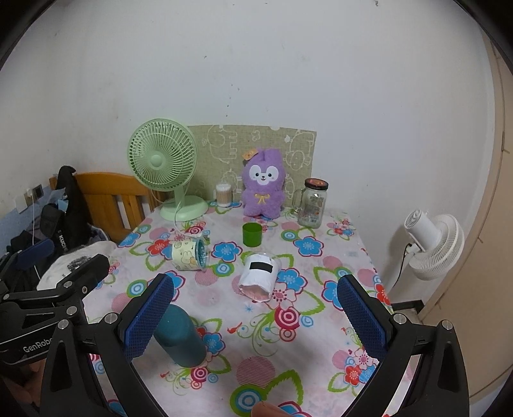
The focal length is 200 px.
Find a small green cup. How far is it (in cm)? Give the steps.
Location: (252, 230)
Endpoints: (252, 222), (252, 247)
Span in the image = 247 − 222 = 25 px
Physical span ≈ 6.6 cm
Depth = focal length × physical span ÷ span in the image = 200 × 6.6 ÷ 25 = 52.8 cm
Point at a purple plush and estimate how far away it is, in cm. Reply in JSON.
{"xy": [264, 171], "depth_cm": 60.7}
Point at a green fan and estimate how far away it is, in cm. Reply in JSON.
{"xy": [163, 152], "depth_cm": 45.9}
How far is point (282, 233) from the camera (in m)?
0.572
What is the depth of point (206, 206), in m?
0.682
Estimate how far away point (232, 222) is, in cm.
61.5
